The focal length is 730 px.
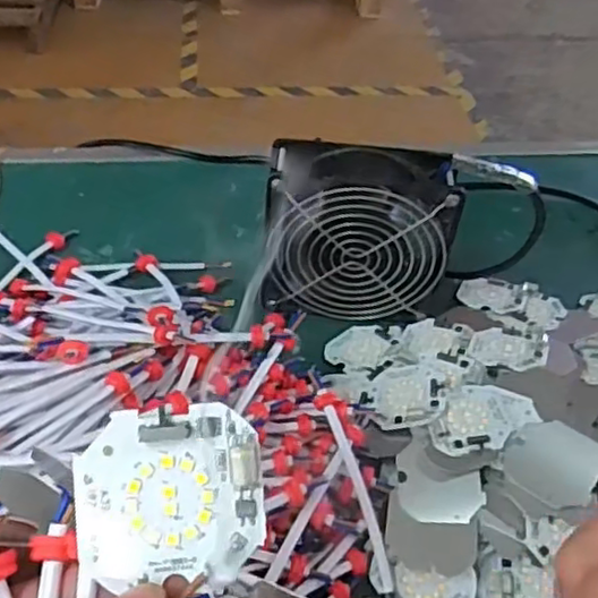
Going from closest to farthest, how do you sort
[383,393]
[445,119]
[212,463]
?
[212,463] → [383,393] → [445,119]

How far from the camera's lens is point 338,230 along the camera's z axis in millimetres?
459

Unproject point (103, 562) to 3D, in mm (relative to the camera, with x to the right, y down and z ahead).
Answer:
(-50, 67, 188)

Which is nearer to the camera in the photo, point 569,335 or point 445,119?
point 569,335

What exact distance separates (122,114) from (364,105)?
682 mm

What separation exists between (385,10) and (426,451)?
227.2 centimetres

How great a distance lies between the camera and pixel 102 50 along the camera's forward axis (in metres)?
2.163

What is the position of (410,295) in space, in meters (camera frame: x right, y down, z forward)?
(0.075, -0.003, 0.488)

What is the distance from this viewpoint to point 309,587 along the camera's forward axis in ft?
1.203

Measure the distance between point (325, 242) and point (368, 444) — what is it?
0.129m

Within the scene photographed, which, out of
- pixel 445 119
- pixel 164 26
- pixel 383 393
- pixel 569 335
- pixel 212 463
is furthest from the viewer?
pixel 164 26

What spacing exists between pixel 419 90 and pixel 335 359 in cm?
185.6

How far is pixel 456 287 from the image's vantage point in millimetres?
539

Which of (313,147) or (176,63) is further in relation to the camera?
(176,63)

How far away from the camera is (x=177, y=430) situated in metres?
0.190

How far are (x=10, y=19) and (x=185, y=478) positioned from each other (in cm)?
222.4

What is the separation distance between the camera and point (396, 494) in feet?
1.301

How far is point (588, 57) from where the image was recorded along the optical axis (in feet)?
7.878

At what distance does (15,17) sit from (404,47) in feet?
3.882

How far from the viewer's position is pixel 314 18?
2.415 meters

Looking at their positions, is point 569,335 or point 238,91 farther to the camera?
point 238,91

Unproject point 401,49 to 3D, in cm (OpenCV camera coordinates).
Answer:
(32.9, -80.1, 232.4)

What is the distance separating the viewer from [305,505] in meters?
0.371
